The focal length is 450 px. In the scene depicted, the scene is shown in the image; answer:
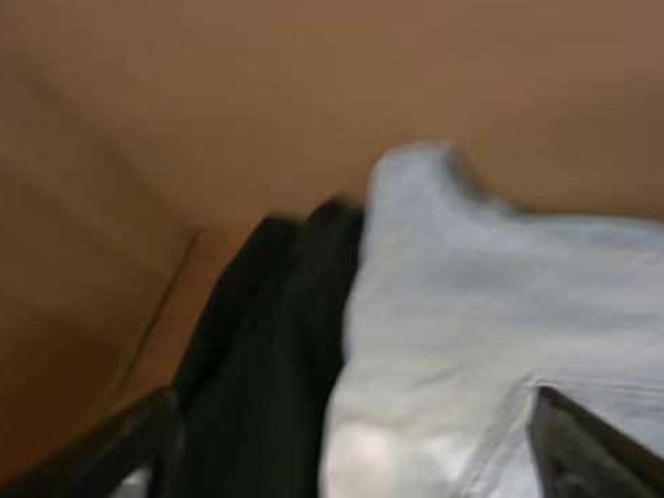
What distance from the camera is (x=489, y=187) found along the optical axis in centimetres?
22.8

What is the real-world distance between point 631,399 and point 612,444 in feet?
0.372

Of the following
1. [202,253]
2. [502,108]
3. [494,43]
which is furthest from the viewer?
[202,253]

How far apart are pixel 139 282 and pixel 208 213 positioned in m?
0.069

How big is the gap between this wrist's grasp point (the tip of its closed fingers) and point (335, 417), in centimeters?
12.4

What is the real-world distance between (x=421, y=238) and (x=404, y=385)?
0.217 ft

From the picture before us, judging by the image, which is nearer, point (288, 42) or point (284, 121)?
point (288, 42)

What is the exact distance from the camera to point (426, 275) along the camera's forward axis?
0.202 meters

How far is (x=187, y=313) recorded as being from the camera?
323mm

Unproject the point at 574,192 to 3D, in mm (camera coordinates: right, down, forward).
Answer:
(119, -28, 213)

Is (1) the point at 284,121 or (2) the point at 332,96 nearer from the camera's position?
(2) the point at 332,96

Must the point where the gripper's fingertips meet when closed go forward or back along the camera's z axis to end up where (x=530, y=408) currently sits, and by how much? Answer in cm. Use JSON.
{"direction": "forward", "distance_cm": 7.2}

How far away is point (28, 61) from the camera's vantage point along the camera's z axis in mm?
244

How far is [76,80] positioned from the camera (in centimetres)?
25.0

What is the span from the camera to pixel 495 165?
0.211 meters

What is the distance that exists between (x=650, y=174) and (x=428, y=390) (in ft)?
0.446

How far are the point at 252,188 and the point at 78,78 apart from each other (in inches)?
4.34

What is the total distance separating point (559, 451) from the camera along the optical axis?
79 mm

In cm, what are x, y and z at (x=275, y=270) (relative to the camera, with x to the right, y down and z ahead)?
(-3.5, 1.4, 29.1)

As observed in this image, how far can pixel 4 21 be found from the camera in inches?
8.95

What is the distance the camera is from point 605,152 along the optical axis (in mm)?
183

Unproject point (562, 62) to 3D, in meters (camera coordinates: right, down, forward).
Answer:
(0.082, -0.066, 0.154)

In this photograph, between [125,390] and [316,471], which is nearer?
[316,471]

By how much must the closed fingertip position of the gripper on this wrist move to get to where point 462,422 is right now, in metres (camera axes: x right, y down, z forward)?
(0.048, 0.037, 0.084)

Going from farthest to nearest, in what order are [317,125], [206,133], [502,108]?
[206,133] > [317,125] > [502,108]

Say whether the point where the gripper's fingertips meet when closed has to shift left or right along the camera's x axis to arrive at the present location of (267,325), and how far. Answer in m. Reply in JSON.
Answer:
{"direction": "left", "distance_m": 0.041}

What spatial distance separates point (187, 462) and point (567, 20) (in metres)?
0.259
